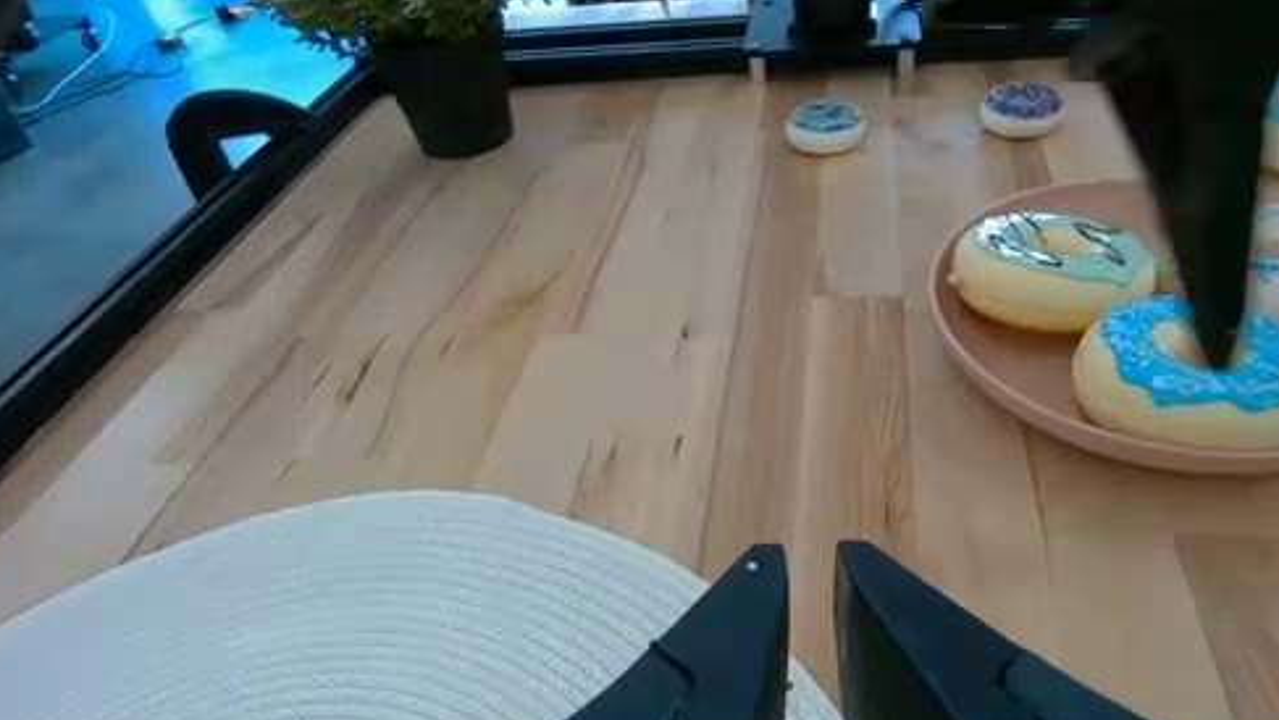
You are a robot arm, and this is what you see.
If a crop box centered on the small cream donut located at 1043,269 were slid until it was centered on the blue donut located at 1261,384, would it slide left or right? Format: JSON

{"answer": "right"}

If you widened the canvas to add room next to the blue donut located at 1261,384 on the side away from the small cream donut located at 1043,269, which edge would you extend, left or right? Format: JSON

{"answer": "right"}

